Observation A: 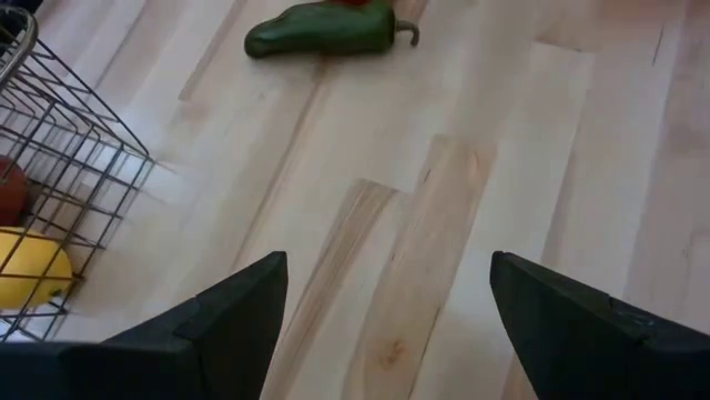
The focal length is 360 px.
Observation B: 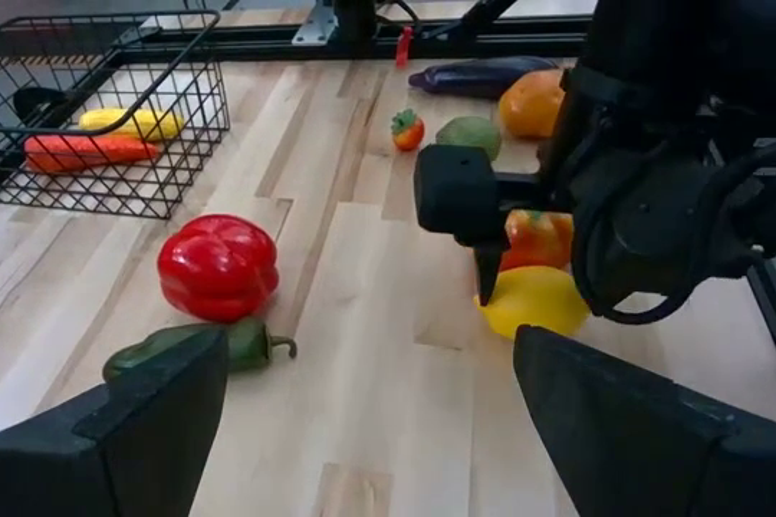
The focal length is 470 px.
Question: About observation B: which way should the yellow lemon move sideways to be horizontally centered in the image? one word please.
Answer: left

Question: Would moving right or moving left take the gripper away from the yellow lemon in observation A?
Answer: right

